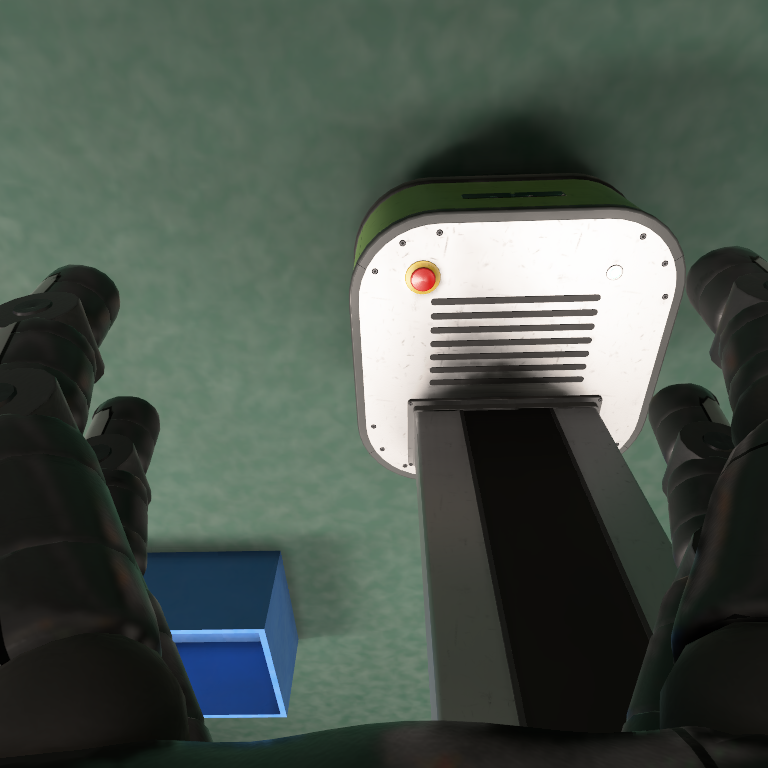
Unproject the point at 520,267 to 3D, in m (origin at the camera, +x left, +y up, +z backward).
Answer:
(-0.180, 0.154, -0.706)

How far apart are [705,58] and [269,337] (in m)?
0.842

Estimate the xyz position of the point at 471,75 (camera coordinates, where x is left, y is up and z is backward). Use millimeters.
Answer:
(-132, 464, -804)

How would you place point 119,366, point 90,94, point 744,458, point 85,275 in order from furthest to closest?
point 119,366, point 90,94, point 85,275, point 744,458

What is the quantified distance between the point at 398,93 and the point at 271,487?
34.42 inches

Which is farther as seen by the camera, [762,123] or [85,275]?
[762,123]

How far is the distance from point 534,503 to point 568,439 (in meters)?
0.142

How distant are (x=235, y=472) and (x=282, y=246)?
0.563 m

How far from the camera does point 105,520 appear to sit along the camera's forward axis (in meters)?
0.061

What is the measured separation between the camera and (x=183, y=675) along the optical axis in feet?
0.278

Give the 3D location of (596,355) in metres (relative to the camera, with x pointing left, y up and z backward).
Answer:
(-0.310, 0.042, -0.779)

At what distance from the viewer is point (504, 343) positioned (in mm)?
767

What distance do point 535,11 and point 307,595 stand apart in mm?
1407

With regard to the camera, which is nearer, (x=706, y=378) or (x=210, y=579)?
(x=706, y=378)

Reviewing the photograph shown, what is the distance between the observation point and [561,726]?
1.444ft

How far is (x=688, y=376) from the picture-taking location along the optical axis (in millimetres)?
1093

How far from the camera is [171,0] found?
0.756m

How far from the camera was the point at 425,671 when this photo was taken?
1.703 m

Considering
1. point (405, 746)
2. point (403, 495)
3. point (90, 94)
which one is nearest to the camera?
point (405, 746)

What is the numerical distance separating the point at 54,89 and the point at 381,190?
521mm

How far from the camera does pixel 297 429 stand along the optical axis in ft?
3.851

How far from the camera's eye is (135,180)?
89.0 cm

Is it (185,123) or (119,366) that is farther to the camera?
(119,366)
